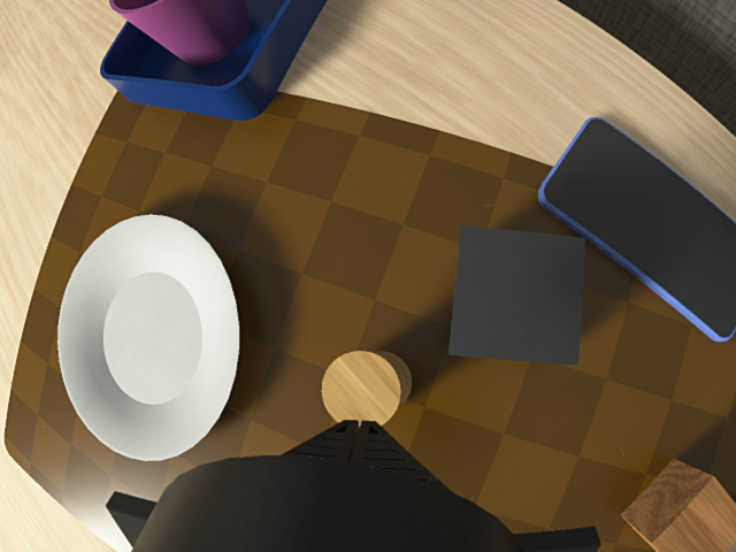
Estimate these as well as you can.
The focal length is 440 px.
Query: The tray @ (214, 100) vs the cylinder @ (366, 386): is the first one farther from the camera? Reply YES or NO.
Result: YES
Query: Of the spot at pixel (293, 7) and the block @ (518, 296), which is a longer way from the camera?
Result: The spot at pixel (293, 7) is deeper.
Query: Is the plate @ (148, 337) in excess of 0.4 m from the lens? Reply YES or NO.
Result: NO
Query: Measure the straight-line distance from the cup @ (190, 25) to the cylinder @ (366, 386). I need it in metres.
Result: approx 0.236 m
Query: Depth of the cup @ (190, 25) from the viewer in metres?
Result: It's about 0.231 m away.
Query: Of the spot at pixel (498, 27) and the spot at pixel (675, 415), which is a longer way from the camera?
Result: The farther one is the spot at pixel (498, 27).
